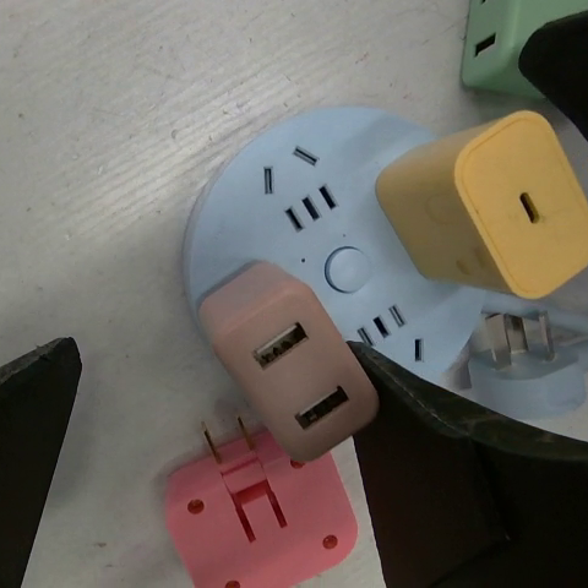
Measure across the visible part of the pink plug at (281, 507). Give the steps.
Actual span ≈ 6.8 cm
Edges: (167, 507), (350, 507)
Span in the image = 350 − 167 = 183 px
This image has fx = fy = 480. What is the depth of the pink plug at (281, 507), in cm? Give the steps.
Depth = focal length × actual span / span in the image = 480 × 6.8 / 183 = 17.8 cm
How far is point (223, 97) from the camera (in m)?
0.167
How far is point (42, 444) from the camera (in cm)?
12.4
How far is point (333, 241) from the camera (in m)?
0.150
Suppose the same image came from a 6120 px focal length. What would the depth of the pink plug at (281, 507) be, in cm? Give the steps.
Depth = focal length × actual span / span in the image = 6120 × 6.8 / 183 = 227.4 cm
